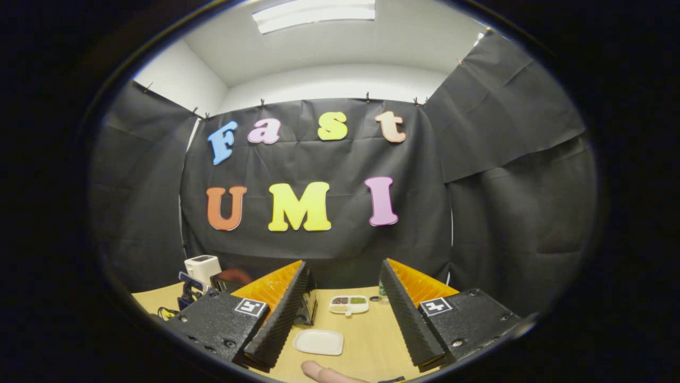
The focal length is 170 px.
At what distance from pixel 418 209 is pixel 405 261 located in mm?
359

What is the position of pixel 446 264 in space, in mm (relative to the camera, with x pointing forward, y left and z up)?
(834, -662, -492)

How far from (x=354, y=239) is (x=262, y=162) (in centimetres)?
79.4

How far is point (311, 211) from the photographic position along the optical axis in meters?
0.950

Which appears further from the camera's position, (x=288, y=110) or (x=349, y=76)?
(x=349, y=76)

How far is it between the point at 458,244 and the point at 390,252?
423 mm

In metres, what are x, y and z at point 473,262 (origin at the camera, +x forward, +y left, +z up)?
(0.626, -0.702, -0.407)

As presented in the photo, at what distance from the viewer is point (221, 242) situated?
0.844 m

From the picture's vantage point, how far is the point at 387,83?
4.589ft

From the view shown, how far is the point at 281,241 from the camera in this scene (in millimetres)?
889

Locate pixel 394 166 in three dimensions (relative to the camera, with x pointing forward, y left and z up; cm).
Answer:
(100.6, -33.1, 20.2)

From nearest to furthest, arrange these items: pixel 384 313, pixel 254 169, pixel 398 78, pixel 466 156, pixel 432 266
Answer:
pixel 384 313, pixel 466 156, pixel 432 266, pixel 254 169, pixel 398 78

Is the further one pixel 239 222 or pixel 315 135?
pixel 315 135

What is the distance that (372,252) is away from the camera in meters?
0.885

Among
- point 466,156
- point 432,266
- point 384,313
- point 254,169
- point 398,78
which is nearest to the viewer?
point 384,313

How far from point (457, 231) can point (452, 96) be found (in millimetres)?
946

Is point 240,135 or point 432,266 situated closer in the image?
point 432,266

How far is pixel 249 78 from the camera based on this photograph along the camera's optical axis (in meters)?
1.543

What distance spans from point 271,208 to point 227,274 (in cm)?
52.4

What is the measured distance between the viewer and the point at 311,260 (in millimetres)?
856

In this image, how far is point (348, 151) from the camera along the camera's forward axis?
3.492 ft

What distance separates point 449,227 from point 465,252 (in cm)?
22.2

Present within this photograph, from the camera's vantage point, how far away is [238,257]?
0.830 meters
